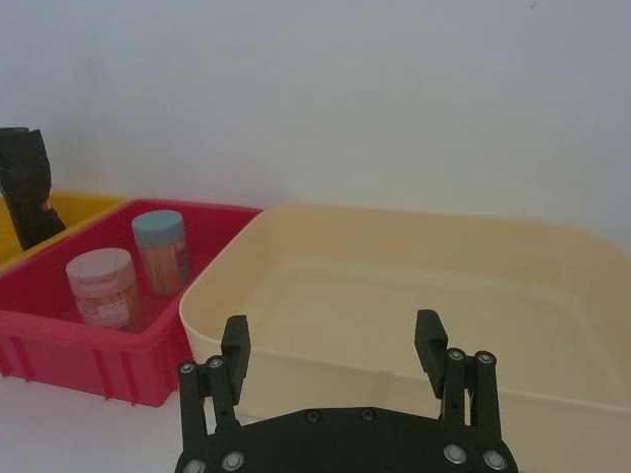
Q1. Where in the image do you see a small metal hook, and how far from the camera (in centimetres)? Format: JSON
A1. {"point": null, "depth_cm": null}

